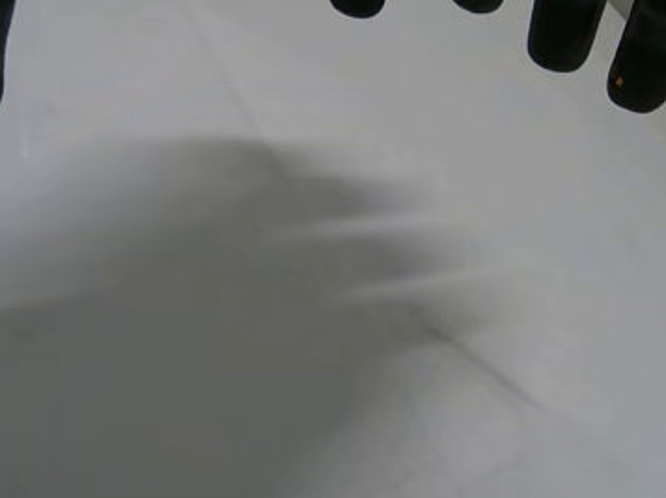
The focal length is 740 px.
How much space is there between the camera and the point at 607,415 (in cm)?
24.5

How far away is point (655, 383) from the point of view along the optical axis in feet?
0.908

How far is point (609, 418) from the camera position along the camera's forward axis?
24.5 cm

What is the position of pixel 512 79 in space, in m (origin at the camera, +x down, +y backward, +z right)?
(-0.089, -0.387, 0.093)

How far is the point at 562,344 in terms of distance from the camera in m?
0.256

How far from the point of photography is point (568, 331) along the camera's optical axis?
0.264 metres

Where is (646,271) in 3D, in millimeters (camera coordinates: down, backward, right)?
(10, -336, 144)

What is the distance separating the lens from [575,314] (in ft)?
0.897

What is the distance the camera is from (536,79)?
410mm

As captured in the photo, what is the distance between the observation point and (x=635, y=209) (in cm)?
37.6

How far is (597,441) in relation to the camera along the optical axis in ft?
0.764
